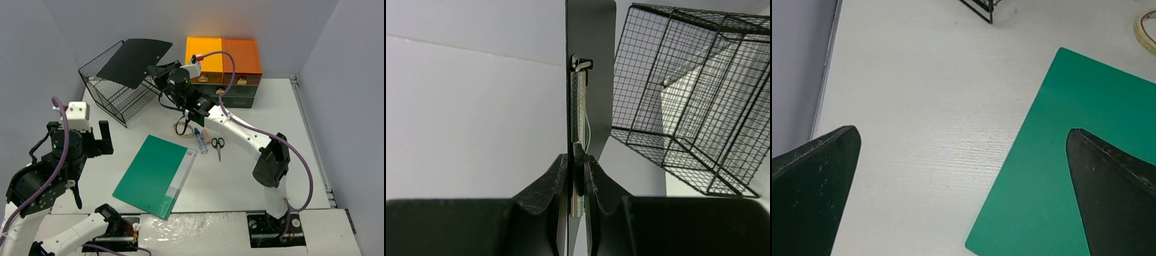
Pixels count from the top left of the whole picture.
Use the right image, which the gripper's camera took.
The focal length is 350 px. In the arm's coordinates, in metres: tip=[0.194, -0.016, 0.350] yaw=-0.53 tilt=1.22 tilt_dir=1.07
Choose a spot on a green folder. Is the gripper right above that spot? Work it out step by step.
Green folder: pixel (1052, 169)
Spot straight below the gripper: (991, 190)
Error right in the image ≈ 0.082 m
Error up in the image ≈ 0.027 m
Image right, in the arm's axes = (cos(yaw), sin(yaw)) = (cos(-0.53), sin(-0.53)) = (0.863, -0.506)
Image up, in the arm's axes = (-sin(yaw), cos(yaw)) = (0.506, 0.863)
Move = error right · image right + error up · image up = 0.082 · (0.863, -0.506) + 0.027 · (0.506, 0.863) = (0.084, -0.018) m
Target = tip + move = (0.194, -0.016) + (0.084, -0.018) = (0.278, -0.034) m
Length of the move = √(0.084² + (-0.018)²) = 0.086 m
Lined up (within 0.02 m)? 0.086 ≥ 0.02, so no
